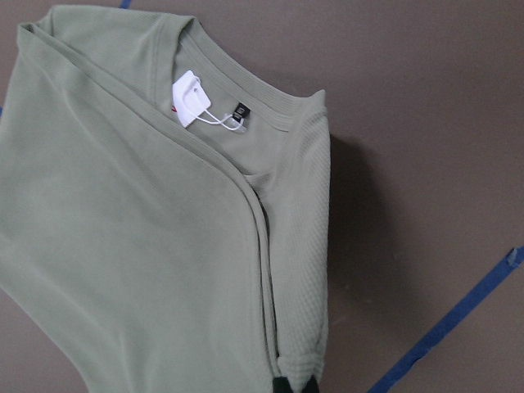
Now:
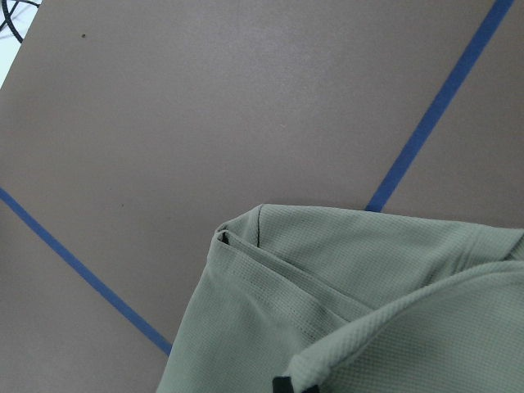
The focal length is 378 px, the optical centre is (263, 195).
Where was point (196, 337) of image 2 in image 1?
[12, 102]
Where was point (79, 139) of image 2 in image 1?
out of view
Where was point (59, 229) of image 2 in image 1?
out of view
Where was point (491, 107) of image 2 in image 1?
out of view
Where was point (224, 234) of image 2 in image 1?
[30, 26]
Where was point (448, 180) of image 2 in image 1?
out of view
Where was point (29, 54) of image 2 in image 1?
out of view
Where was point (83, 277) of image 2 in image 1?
out of view
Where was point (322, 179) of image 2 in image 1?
out of view
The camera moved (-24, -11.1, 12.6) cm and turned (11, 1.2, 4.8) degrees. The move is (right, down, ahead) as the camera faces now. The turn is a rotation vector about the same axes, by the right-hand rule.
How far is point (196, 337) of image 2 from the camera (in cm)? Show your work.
Match in image 1: (12, 102)
Lens distortion: small
Corrected for the turn = (12, 102) rotated by (-11, -1.2, -4.8) degrees = (3, 197)
Parallax in x = 3 - 196 = -193 px
Pixels from centre = 3 - 263 = -260 px
Depth = (focal length * move right - pixels from centre * move ahead) / parallax = (378 * (-24) - (-260) * 12.6) / (-193) = (-9072 - (-3276)) / (-193) = -5796 / (-193) = 30.0 cm
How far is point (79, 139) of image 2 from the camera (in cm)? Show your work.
Match in image 1: out of view, so can't triangulate
Depth by eye: about 36.0 cm
